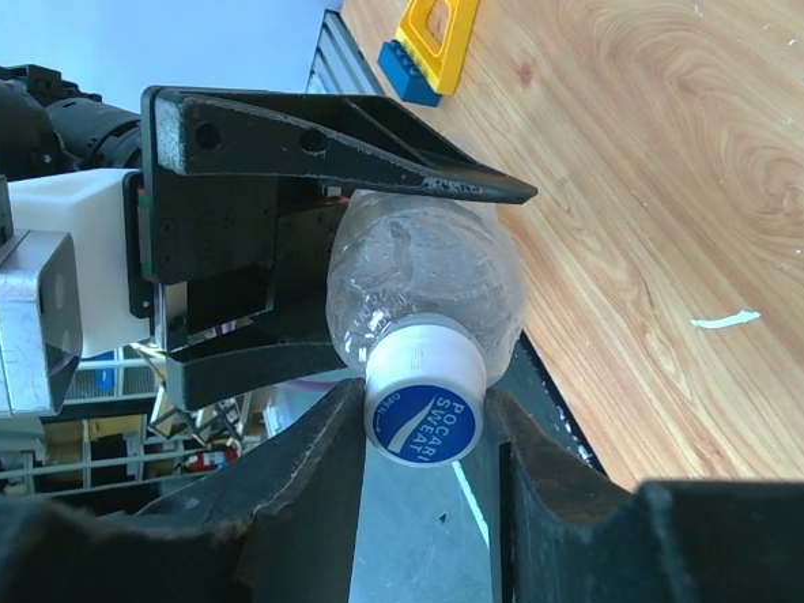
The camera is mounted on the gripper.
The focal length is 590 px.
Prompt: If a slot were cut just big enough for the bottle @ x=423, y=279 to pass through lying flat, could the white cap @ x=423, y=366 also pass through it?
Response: yes

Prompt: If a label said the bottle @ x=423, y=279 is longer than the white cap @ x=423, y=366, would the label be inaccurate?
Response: no

